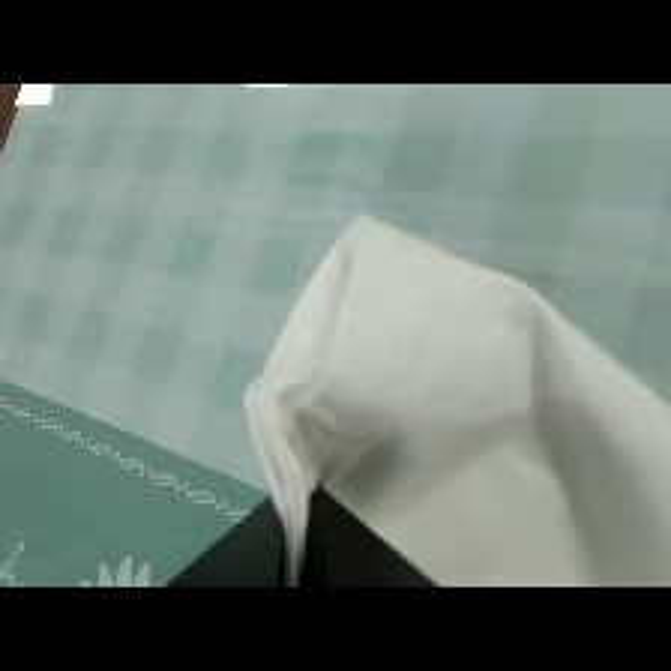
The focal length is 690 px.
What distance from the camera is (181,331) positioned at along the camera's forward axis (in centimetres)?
47.2

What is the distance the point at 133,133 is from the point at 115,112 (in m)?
0.038

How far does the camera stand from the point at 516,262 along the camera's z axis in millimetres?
346

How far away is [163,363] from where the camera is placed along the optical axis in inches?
18.78

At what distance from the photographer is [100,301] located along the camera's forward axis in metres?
0.532

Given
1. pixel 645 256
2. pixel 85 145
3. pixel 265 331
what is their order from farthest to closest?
pixel 85 145 > pixel 265 331 > pixel 645 256

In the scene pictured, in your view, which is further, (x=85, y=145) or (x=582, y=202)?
(x=85, y=145)

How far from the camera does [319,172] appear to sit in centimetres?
43.7

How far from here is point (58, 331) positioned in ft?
1.821

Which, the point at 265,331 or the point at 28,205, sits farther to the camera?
the point at 28,205

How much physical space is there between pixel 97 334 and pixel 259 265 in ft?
0.515

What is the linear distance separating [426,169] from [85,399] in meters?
0.299

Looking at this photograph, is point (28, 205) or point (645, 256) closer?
point (645, 256)

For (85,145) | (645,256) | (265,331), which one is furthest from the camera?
(85,145)

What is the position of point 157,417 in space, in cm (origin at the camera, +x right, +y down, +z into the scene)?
(-9.2, 3.1, 47.1)

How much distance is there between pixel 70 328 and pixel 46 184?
0.513 ft

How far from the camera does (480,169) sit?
372 millimetres

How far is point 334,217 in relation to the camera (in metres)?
0.420

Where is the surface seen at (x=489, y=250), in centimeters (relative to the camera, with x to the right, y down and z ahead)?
(10.3, -6.4, 35.6)

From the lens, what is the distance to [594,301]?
0.318 metres

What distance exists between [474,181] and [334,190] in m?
0.091

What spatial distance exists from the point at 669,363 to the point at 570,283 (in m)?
0.059

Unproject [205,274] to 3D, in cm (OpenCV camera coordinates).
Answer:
(-5.9, -6.8, 47.2)
